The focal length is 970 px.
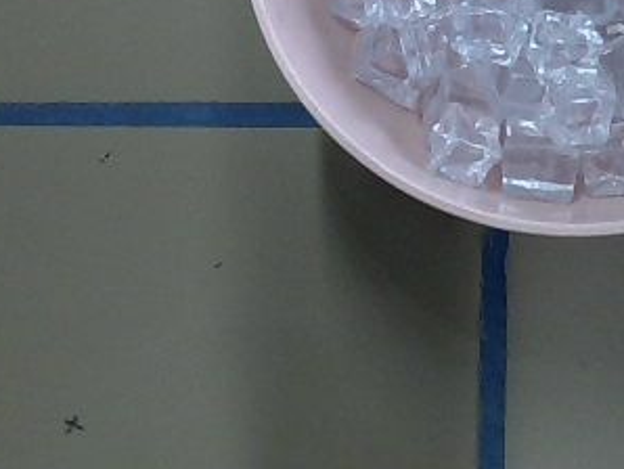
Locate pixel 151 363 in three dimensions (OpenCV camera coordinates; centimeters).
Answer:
(-6.3, 5.1, 40.1)

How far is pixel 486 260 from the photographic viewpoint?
0.368 m

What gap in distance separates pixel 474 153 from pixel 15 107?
207mm

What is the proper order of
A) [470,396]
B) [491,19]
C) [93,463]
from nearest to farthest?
1. [491,19]
2. [470,396]
3. [93,463]

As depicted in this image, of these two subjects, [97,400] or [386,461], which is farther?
[97,400]

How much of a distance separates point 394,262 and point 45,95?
0.535ft

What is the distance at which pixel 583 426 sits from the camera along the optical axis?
1.171 ft

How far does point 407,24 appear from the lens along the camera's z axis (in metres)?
0.320

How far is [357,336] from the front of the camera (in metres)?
0.380

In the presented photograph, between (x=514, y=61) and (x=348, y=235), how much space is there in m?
0.107

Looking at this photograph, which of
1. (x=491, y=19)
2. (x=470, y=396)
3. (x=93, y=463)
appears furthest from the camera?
(x=93, y=463)

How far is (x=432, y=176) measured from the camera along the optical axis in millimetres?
305

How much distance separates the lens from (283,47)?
0.294m

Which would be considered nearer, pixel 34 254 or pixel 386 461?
pixel 386 461

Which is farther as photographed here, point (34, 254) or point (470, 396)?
point (34, 254)

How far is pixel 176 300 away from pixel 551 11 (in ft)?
0.621

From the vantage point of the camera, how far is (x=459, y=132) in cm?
31.4

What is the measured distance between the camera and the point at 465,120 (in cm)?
31.4

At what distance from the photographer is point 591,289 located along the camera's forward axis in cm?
35.7

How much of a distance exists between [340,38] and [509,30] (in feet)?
0.193

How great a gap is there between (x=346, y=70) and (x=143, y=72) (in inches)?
4.52

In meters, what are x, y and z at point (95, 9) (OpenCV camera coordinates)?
(-0.090, -0.094, 0.413)

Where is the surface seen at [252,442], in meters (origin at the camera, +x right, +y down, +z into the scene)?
(-0.022, 0.081, 0.389)
